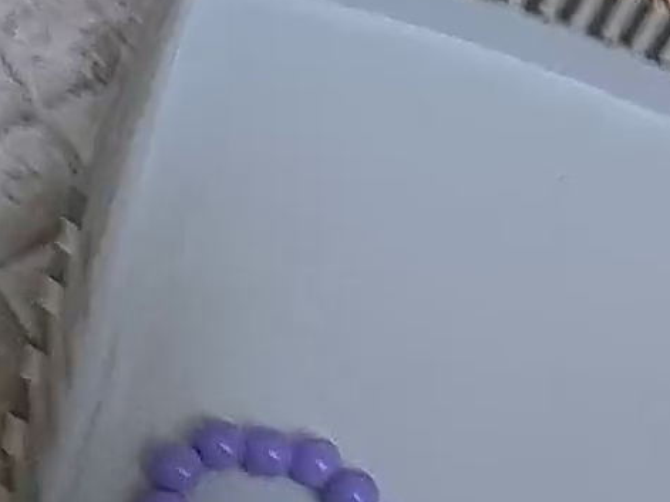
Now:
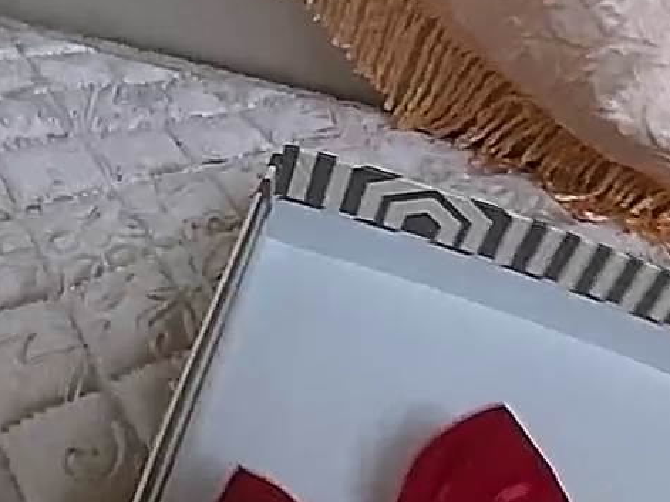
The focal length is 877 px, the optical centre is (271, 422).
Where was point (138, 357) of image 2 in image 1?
[74, 85]
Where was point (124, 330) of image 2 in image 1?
[57, 63]
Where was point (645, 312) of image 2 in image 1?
[598, 30]
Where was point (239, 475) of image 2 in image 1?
moved
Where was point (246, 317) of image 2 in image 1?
[186, 41]
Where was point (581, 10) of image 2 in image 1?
out of view
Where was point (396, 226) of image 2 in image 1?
out of view
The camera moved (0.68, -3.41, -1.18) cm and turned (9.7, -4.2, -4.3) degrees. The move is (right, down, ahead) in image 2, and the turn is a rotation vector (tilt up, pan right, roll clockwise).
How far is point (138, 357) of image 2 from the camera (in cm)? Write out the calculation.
In image 1: (74, 85)
Lens distortion: too large to triangulate
Depth by eye ≈ 23.3 cm
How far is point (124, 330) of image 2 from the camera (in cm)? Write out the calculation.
In image 1: (57, 63)
Lens distortion: too large to triangulate
Depth by eye ≈ 23.8 cm
